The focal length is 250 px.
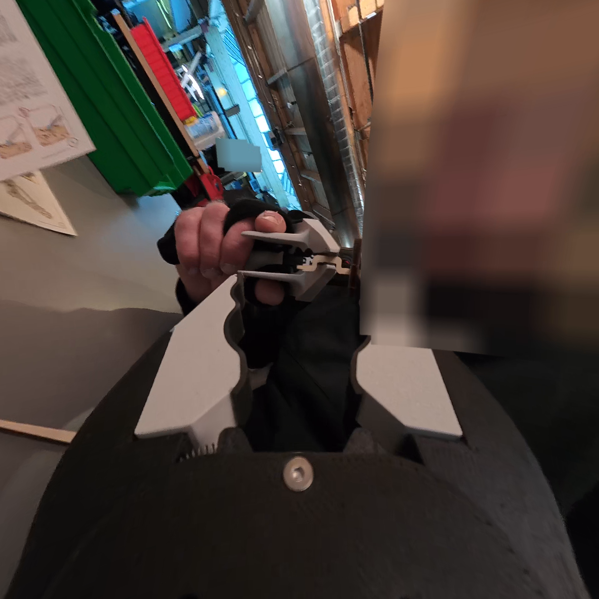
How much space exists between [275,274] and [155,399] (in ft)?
0.378

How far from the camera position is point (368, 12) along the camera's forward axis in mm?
2663

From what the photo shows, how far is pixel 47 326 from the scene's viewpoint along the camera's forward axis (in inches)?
6.75

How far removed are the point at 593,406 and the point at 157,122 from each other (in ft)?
2.522

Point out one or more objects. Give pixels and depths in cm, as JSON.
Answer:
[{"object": "grey table", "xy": [81, 259], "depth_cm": 23.6}, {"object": "green bin", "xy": [107, 97], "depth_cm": 33.2}]

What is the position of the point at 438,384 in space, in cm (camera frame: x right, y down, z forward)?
(3.9, 2.4, 7.1)

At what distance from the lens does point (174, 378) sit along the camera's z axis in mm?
73

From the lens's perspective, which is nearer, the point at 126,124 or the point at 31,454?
the point at 31,454

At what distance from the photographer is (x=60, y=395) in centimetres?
15.6

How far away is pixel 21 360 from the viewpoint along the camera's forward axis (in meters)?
0.146

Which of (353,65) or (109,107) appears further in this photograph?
(353,65)

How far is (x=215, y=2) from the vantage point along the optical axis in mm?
4762

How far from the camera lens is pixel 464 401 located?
0.067 metres

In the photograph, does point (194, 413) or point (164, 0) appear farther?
point (164, 0)

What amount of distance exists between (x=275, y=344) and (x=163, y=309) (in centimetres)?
17.1

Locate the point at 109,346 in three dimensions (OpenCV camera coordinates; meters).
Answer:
(-0.162, 0.040, 0.214)

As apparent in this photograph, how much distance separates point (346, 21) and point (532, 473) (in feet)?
14.958

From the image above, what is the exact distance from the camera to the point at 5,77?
0.550 ft
